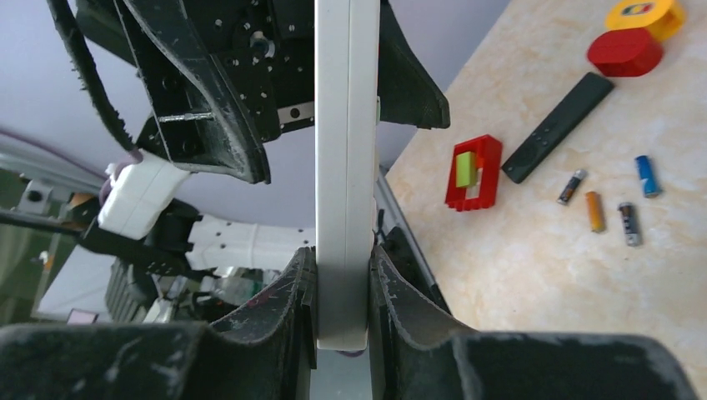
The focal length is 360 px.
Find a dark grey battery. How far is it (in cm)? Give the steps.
Position in the image: (627, 208)
Endpoints: (625, 203), (634, 246)
Span in pixels = √((634 - 625)² + (246 - 203)²) = 44 px
Actual span ≈ 4.2 cm
Depth = focal length × actual span / span in pixels = 360 × 4.2 / 44 = 34.4 cm
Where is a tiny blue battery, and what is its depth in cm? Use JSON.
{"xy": [651, 189], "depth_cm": 32.6}
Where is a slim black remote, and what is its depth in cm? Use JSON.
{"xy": [593, 87], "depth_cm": 40.8}
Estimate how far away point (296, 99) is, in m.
0.215
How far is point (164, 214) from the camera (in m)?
0.467
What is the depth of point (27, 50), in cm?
57.4
